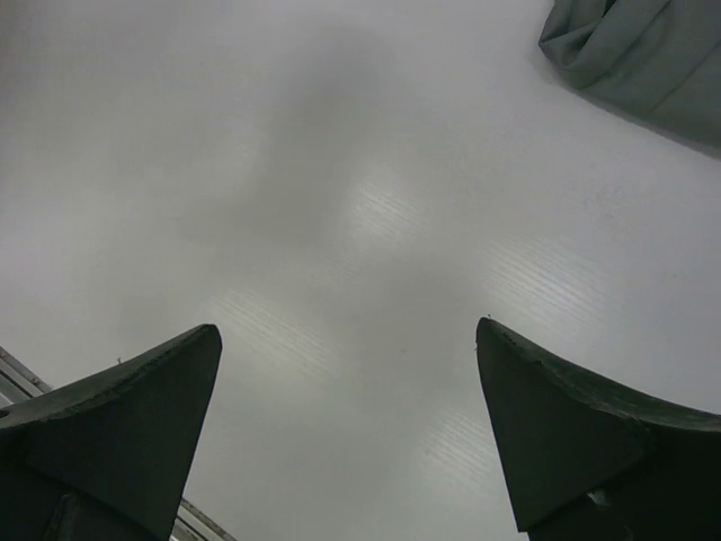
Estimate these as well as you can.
> Let me know the depth of the point at 322,369. I need it in m.
0.400
> Determine whether the point at 683,231 is positioned farther from the camera than the point at 318,151. (Y/N)
N
> Estimate, in the real 3D scene, the distance from the point at 524,398 to the point at 322,369. I need it in m.
0.308
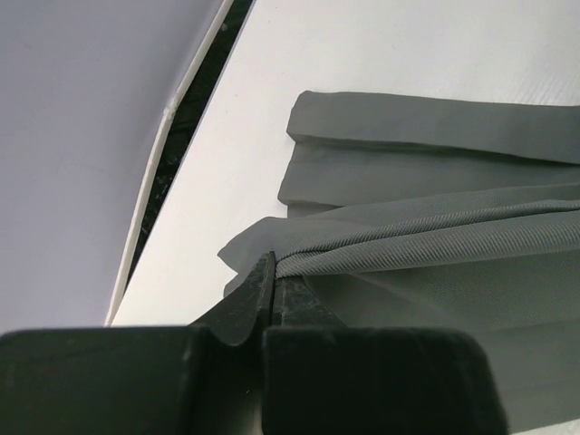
> Let me know the depth of the point at 517,390. I need it in m.
0.278
> Determine whether the point at 361,380 is positioned farther from the camera than the point at 431,140. (Y/N)
N
> Estimate, in the real 3D scene, the distance from the point at 447,246 to the point at 517,390. I need it in m.
0.220
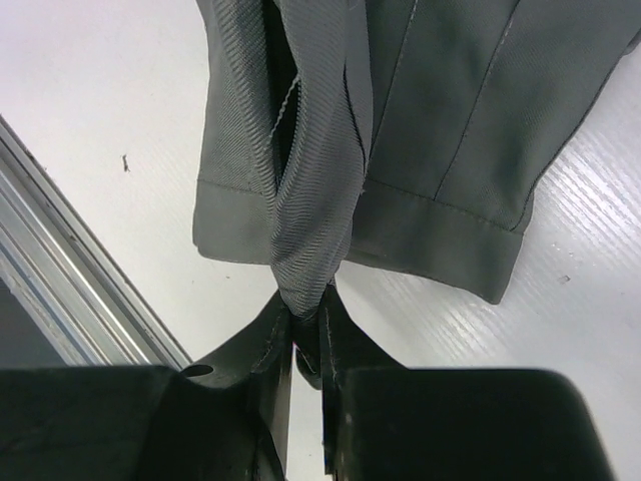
> Let me know the depth of the point at 270,155. I need it in m.
0.117
> Determine whether the point at 252,314 is positioned farther from the camera than the point at 565,54. (Y/N)
Y
> Estimate, in the real 3D scene, the distance from the point at 252,314 to the point at 621,110. I need it in m.
0.233
